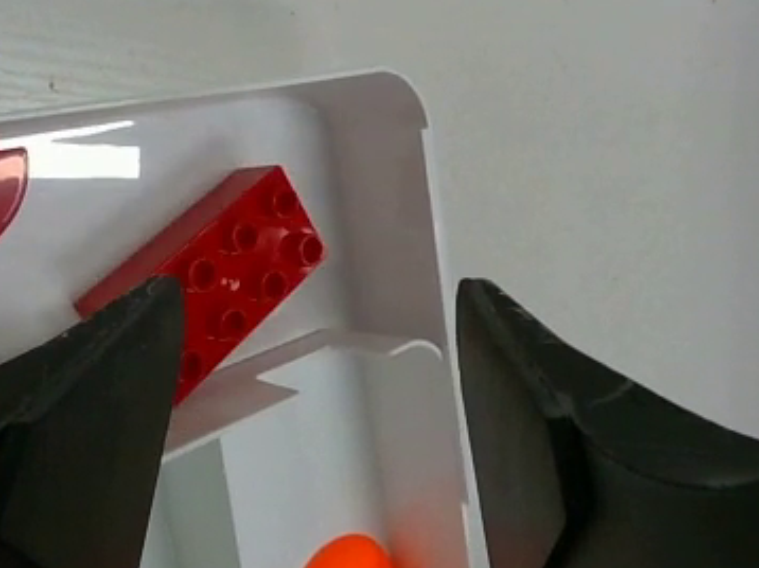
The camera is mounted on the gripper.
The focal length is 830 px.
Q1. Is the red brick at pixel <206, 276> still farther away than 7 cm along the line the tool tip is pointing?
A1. no

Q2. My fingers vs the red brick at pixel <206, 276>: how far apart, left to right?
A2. Should be 3.3 cm left.

